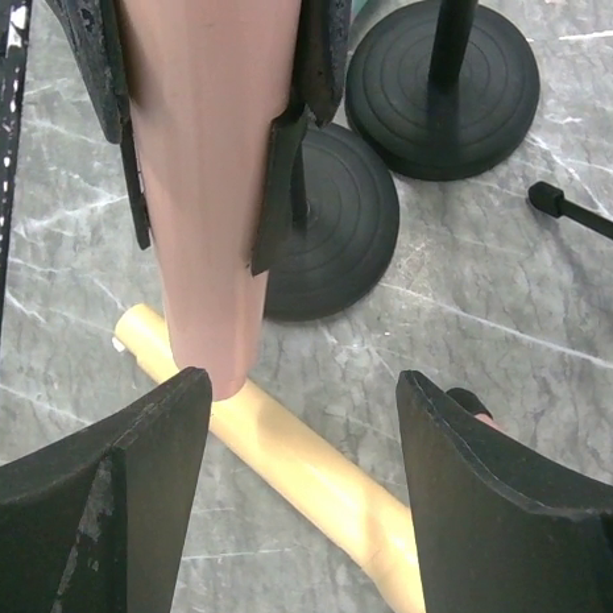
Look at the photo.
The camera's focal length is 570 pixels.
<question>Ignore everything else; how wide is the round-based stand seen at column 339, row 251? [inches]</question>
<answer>Close to 2.0 inches.</answer>
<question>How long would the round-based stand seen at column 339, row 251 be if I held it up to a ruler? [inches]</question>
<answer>Roughly 4.0 inches.</answer>
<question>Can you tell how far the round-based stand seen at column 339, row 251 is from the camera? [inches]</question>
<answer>Roughly 12.0 inches.</answer>
